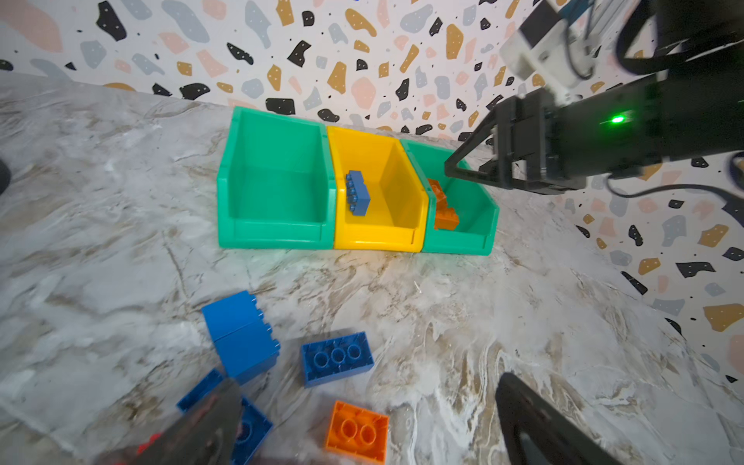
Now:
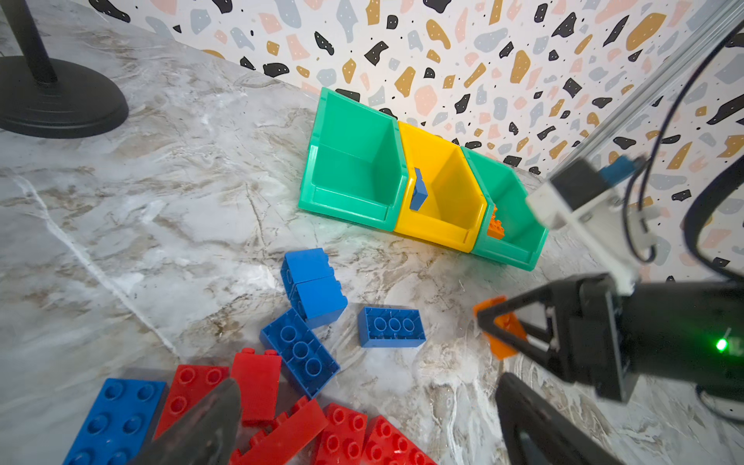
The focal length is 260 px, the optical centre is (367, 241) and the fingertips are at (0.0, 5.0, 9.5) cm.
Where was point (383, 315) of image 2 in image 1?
[324, 348]
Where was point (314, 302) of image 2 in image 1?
[238, 356]
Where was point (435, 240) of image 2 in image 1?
[381, 247]
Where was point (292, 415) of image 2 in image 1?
out of view
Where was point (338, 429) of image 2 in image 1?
out of view
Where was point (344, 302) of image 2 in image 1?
[275, 347]
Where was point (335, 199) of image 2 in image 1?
[259, 230]
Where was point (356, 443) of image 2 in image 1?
out of view
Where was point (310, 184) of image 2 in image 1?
[227, 220]
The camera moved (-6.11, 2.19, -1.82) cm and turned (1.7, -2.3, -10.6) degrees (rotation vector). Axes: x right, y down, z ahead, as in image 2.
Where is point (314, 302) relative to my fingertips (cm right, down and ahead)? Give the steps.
Match in image 1: (238, 356)
Lens distortion: small
Without the rotation = (238, 356) rotated by (-1.7, 2.3, 10.6) degrees = (230, 338)
Shift in x = 230 - 314 = -84 px
Pixels from centre = 230 - 367 = -137 px
Depth = (focal length * move right - pixels from centre * move ahead) / shift = (260 * (-6.11) - (-137) * (-1.82)) / (-84) = (-1588.6 - 249.34) / (-84) = -1837.94 / (-84) = 21.9 cm
Right of the camera: about -4.4 cm
Down from the camera: about 4.7 cm
From the fingertips = (right, down, depth) - fingertips = (-4.4, 4.7, 21.9) - (0.0, 5.0, 9.5) = (-4.4, -0.3, 12.4) cm
Between the fingers? no
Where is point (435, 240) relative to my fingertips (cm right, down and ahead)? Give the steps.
Match in image 1: (381, 247)
Lens distortion: small
Without the rotation = (381, 247) rotated by (-1.7, 2.3, 10.6) degrees = (389, 258)
Shift in x = 389 - 435 = -46 px
Pixels from centre = 389 - 367 = 22 px
Depth = (focal length * move right - pixels from centre * move ahead) / shift = (260 * (-6.11) - 22 * (-1.82)) / (-46) = (-1588.6 - (-40.04)) / (-46) = -1548.56 / (-46) = 33.7 cm
Right of the camera = (x - centre x) * depth / focal length = (435 - 367) * 33.7 / 260 = 8.8 cm
Down from the camera = (y - centre y) * depth / focal length = (240 - 241) * 33.7 / 260 = -0.1 cm
From the fingertips = (right, down, depth) - fingertips = (8.8, -0.1, 33.7) - (0.0, 5.0, 9.5) = (8.8, -5.1, 24.2) cm
Between the fingers? no
